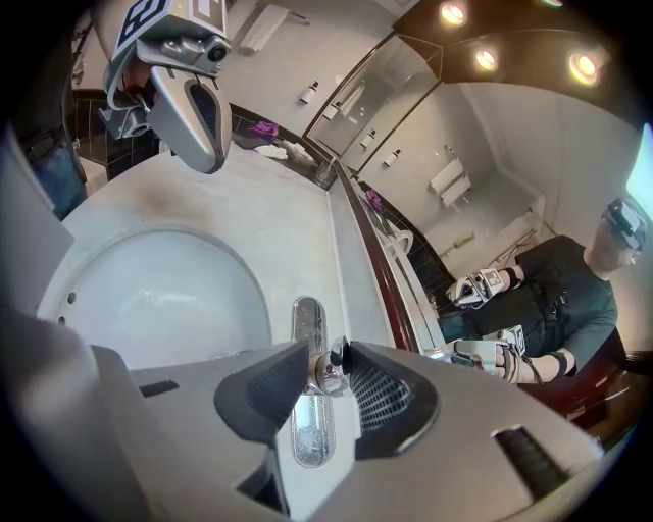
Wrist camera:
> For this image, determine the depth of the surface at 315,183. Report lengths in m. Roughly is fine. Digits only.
0.75
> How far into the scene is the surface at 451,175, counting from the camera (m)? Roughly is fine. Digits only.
1.08
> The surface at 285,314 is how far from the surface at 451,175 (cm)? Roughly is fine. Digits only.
172
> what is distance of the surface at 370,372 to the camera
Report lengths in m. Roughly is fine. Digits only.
0.08
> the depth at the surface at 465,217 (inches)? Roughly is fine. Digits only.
50
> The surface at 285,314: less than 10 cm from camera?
No
